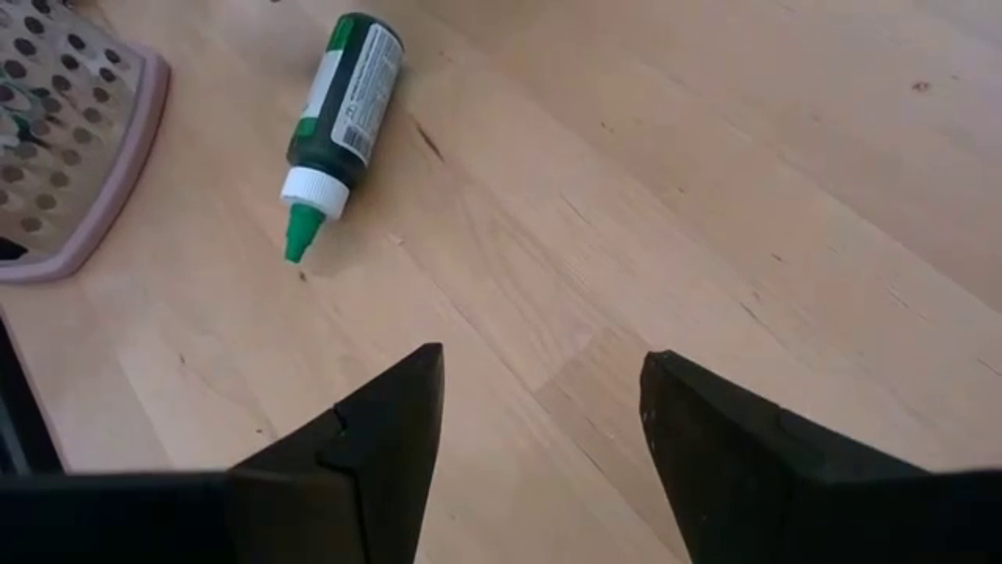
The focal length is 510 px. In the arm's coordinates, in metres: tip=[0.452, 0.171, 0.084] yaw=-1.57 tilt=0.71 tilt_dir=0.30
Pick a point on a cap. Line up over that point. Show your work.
Cap: at (315, 193)
Spot straight below the gripper: (586, 402)
Gap right in the picture ≈ -0.109 m
Gap up in the picture ≈ 0.087 m
Picture right, in the arm's axes = (cos(yaw), sin(yaw)) = (cos(-1.57), sin(-1.57)) = (0.001, -1.000)
Picture up, in the arm's axes = (-sin(yaw), cos(yaw)) = (1.000, 0.001)
Move = gap right * picture right + gap up * picture up = -0.109 * (0.001, -1.000) + 0.087 * (1.000, 0.001) = (0.087, 0.109) m
Goal = tip + move = (0.452, 0.171) + (0.087, 0.109) = (0.539, 0.280) m
Distance to move = sqrt(0.087^2 + 0.109^2) = 0.139 m
Lined up already (within 0.02 m)? 0.139 >= 0.02, so no
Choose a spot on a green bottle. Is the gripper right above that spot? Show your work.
Green bottle: at (338, 124)
Spot straight below the gripper: (586, 402)
Gap right in the picture ≈ -0.099 m
Gap up in the picture ≈ 0.118 m
Picture right, in the arm's axes = (cos(yaw), sin(yaw)) = (cos(-1.57), sin(-1.57)) = (0.001, -1.000)
Picture up, in the arm's axes = (-sin(yaw), cos(yaw)) = (1.000, 0.001)
Move = gap right * picture right + gap up * picture up = -0.099 * (0.001, -1.000) + 0.118 * (1.000, 0.001) = (0.118, 0.099) m
Goal = tip + move = (0.452, 0.171) + (0.118, 0.099) = (0.570, 0.270) m
Distance to move = sqrt(0.118^2 + 0.099^2) = 0.154 m
Lined up (within 0.02 m)? 0.154 >= 0.02, so no
